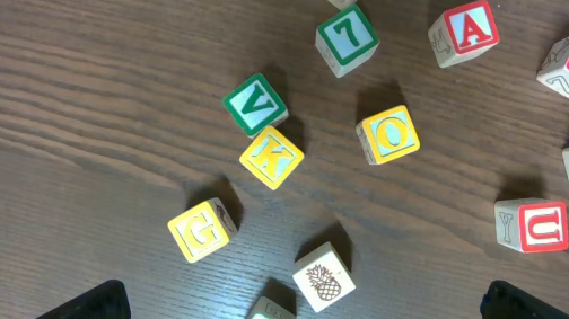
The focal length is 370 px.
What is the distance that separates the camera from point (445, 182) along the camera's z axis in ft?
0.826

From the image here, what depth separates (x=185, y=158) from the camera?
262mm

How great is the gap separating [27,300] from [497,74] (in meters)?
0.371

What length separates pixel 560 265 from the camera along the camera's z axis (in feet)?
0.806

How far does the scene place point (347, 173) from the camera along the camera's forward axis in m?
0.256

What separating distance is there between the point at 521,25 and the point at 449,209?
0.139 metres

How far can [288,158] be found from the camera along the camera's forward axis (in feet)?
0.750

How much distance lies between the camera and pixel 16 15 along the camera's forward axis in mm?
271

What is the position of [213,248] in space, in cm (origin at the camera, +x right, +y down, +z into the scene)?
(-4.4, 5.6, 22.9)

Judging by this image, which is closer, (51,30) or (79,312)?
(79,312)

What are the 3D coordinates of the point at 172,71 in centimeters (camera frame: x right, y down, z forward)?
(-7.9, -6.2, 26.4)

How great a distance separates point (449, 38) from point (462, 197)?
0.353 ft

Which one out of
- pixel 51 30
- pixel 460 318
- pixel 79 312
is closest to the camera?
pixel 79 312

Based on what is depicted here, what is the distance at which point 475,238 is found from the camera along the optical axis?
0.819 feet

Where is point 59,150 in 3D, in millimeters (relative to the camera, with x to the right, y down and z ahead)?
(-160, -6, 267)

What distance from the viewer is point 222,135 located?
0.857ft

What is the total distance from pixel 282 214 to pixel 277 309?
0.064 meters

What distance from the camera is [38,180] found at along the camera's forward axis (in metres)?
0.268

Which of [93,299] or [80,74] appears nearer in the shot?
[93,299]

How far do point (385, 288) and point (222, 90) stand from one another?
18.0cm

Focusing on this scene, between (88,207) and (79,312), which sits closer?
(79,312)

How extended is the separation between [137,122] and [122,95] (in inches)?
0.86

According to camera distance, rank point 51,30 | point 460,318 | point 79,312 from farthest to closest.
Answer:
point 51,30 > point 460,318 > point 79,312
